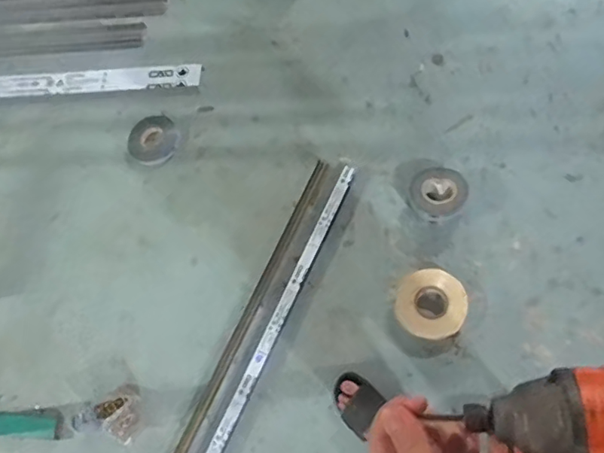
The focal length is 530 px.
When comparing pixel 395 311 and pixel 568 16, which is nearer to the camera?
pixel 395 311

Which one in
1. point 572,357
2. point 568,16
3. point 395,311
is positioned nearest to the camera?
point 572,357

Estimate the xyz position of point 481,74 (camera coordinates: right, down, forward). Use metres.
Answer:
(0.539, -0.458, 1.599)

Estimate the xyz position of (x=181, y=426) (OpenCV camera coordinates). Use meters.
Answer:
(-0.319, 0.532, 1.417)

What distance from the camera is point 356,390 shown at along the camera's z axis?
1.325 m

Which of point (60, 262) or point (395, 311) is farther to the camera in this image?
point (60, 262)

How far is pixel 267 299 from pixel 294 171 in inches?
15.96

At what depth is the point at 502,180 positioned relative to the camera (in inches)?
57.83

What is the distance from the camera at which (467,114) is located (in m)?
1.562

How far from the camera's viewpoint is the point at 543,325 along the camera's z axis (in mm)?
1321

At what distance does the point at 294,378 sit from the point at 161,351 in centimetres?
40.0

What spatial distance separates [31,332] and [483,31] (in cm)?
166.6

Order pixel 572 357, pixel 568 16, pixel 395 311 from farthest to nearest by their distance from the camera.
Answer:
pixel 568 16 → pixel 395 311 → pixel 572 357

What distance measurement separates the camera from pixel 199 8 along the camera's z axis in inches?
77.90

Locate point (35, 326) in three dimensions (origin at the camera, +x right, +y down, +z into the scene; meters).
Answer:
(-0.812, 0.306, 1.621)

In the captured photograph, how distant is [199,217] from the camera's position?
163.6 centimetres

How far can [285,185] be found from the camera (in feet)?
5.336

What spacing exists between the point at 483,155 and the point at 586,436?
1.278 metres

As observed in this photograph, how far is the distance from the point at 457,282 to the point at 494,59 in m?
0.716

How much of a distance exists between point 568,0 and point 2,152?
1.833 m

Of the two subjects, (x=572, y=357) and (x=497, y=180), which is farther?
(x=497, y=180)

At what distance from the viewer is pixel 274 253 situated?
1.555 meters

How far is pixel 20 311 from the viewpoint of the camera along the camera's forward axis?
163.5cm
